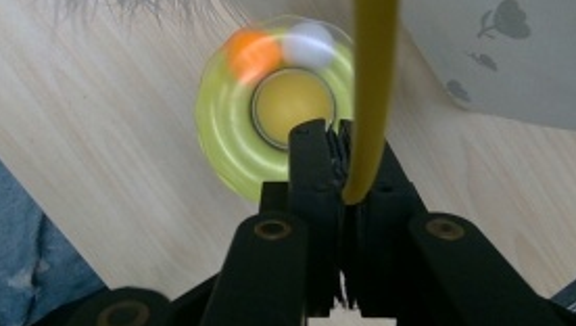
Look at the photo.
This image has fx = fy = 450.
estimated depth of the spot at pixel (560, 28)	16.5 centimeters
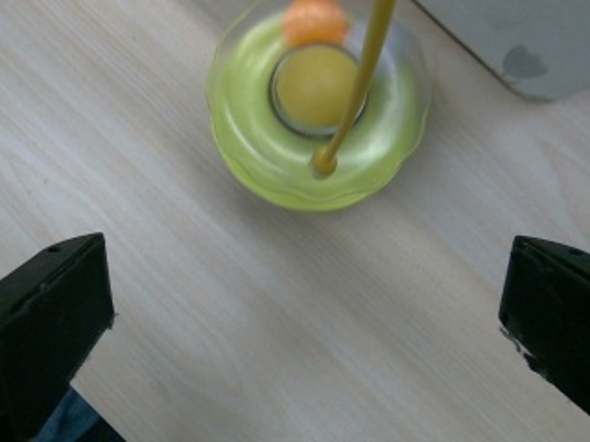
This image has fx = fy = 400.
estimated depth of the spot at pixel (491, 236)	20.7 centimeters
